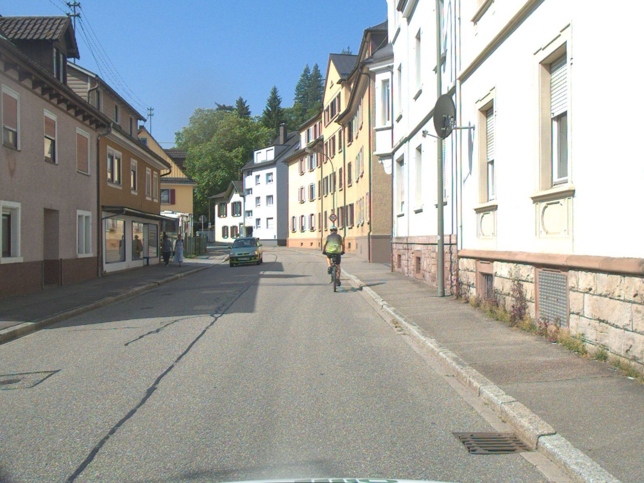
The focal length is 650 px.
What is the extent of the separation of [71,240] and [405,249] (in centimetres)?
1084

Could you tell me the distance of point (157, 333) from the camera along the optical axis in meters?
10.7

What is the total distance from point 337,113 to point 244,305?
1509 inches

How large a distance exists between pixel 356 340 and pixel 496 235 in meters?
3.54

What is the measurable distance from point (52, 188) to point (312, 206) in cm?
4607

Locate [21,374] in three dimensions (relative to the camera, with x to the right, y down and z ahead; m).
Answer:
(-3.65, 1.54, 7.84)

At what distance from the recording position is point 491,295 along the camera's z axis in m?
11.5

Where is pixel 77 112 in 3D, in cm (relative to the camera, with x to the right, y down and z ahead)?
(-795, -399, 2098)

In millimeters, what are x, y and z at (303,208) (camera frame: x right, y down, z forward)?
(-1884, -3252, 67271)

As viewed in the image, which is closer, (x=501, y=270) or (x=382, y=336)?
(x=382, y=336)

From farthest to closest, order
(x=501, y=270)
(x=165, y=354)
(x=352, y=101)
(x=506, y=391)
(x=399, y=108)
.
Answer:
(x=352, y=101), (x=399, y=108), (x=501, y=270), (x=165, y=354), (x=506, y=391)

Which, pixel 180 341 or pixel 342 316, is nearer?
pixel 180 341

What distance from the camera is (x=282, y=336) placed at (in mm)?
10002

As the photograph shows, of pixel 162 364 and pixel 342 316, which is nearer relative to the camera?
pixel 162 364

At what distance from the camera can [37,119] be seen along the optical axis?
58.1 ft

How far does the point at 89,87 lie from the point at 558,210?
69.9ft

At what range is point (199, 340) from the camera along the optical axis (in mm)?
9477

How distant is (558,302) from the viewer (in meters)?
8.75

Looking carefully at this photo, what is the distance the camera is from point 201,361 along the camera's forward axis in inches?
319

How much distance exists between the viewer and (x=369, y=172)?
33846 millimetres

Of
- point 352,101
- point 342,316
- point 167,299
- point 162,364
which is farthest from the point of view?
point 352,101

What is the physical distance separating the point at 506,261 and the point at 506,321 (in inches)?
40.4

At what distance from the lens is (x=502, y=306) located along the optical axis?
10780 mm
